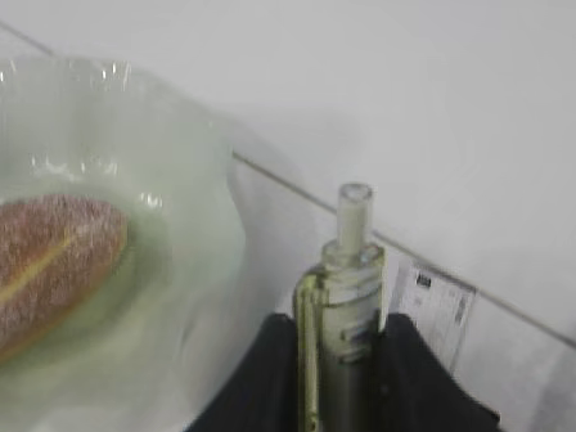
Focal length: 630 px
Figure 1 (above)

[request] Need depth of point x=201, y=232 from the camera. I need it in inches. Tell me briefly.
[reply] Its depth is about 14.4 inches.
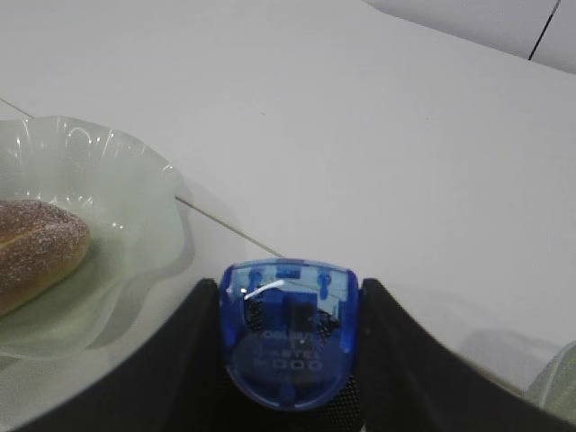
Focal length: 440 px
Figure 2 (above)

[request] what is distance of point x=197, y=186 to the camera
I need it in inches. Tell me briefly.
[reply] I'd estimate 15.6 inches.
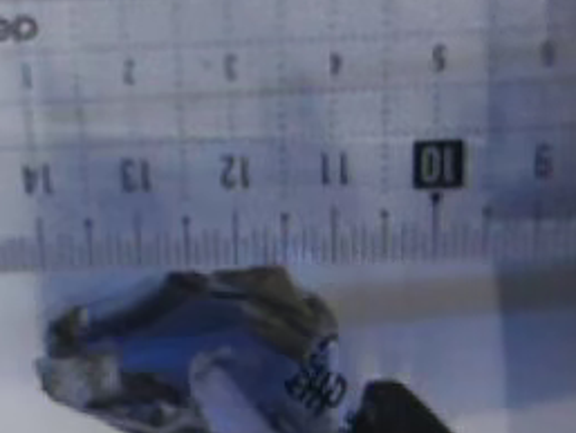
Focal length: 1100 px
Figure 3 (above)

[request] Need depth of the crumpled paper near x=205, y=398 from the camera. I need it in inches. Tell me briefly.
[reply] It's about 4.6 inches away.
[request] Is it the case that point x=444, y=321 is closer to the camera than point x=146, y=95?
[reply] no
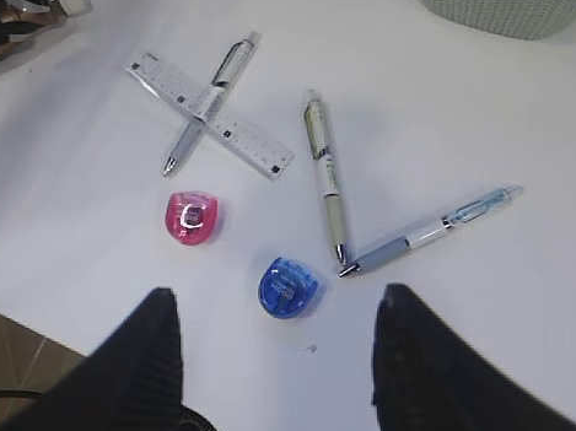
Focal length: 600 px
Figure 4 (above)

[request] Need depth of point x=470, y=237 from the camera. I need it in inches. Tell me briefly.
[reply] It's about 17.8 inches away.
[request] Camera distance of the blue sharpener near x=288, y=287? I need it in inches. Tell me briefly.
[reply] Estimated at 17.2 inches.
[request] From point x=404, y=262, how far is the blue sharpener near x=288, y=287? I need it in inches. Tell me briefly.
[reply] Estimated: 3.5 inches.
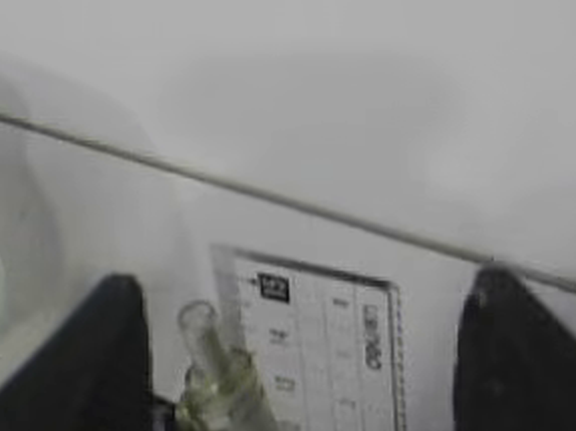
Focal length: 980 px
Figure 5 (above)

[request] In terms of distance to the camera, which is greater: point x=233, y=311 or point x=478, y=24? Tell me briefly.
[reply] Probably point x=478, y=24.
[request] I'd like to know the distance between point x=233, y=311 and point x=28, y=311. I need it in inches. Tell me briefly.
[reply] Just about 7.0 inches.
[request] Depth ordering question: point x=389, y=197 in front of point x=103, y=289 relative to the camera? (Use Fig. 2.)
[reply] no
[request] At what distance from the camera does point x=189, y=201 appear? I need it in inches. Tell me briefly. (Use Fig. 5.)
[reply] Approximately 12.8 inches.
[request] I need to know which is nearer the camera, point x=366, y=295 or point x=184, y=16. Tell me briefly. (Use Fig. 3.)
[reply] Point x=184, y=16 is closest.
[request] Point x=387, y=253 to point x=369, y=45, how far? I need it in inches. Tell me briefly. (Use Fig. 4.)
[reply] The distance is about 7.2 inches.
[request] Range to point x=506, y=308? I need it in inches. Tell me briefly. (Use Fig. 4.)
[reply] Maybe 17.1 inches.
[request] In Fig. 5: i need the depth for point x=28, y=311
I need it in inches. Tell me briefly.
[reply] About 12.4 inches.
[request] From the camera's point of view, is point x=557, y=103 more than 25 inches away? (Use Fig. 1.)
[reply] no
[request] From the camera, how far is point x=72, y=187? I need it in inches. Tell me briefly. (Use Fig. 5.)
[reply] About 13.2 inches.
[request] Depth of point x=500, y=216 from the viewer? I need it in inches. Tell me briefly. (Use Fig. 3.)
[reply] Roughly 4.5 inches.
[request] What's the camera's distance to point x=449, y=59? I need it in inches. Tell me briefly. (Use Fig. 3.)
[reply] Roughly 4.4 inches.
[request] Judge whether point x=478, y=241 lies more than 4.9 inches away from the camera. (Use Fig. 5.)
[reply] yes
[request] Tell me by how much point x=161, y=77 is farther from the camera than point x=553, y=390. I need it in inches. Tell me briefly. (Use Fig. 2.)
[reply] Looks like 11.7 inches.
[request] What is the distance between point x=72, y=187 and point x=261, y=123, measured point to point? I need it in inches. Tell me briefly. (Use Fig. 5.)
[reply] Close to 2.6 inches.
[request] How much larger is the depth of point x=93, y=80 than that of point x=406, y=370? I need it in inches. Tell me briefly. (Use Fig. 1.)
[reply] By about 11.6 inches.
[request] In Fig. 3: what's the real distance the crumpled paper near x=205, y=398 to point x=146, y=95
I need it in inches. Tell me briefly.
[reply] Straight line: 1.3 inches.
